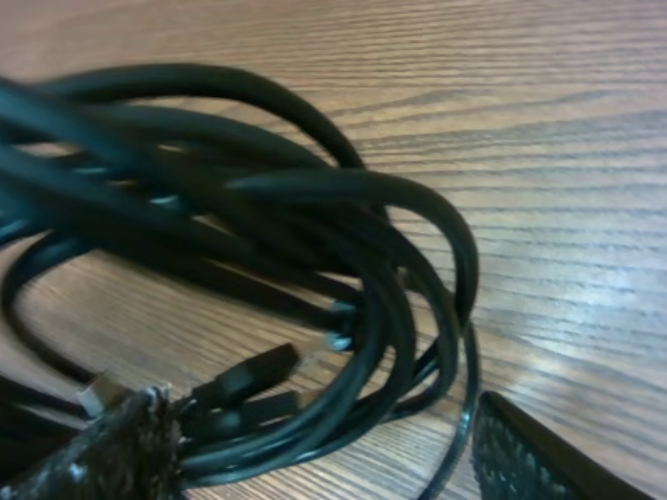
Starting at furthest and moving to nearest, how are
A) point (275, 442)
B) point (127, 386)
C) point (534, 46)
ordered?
1. point (127, 386)
2. point (534, 46)
3. point (275, 442)

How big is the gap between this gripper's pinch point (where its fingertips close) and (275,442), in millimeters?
32

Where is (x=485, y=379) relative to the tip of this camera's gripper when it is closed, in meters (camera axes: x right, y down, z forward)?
(0.069, 0.024, 0.108)

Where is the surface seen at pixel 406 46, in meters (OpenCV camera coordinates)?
(0.043, -0.119, 0.263)

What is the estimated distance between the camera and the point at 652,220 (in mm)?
188

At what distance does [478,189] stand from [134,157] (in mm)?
185

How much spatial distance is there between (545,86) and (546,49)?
0.069 feet

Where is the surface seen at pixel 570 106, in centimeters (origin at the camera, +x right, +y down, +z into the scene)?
(11.2, -6.8, 21.3)

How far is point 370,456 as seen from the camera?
21.8cm

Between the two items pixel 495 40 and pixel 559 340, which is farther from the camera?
pixel 495 40

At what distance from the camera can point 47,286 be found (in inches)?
14.38

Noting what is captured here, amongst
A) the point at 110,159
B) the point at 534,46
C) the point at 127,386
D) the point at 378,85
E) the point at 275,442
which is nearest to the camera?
the point at 110,159

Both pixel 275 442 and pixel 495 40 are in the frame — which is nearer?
pixel 275 442

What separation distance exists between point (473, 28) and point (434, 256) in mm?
129

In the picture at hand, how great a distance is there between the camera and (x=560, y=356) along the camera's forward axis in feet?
0.629

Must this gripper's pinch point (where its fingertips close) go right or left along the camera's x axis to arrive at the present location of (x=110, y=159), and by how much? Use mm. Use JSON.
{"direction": "left", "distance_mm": 35}

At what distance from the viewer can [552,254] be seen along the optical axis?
7.97 inches

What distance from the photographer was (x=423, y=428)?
0.689ft

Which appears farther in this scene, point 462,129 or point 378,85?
point 378,85

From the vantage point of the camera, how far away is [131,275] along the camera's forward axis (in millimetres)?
325

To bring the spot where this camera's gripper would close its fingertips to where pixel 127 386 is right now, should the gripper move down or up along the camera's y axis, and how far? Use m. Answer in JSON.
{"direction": "down", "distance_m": 0.058}

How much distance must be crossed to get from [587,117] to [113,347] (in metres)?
0.321

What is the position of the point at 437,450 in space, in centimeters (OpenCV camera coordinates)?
(4.7, 9.1, 20.5)

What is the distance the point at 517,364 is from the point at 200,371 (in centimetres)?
18.2

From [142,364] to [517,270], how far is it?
24.1 centimetres

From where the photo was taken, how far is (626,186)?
7.68 inches

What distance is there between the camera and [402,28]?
267 mm
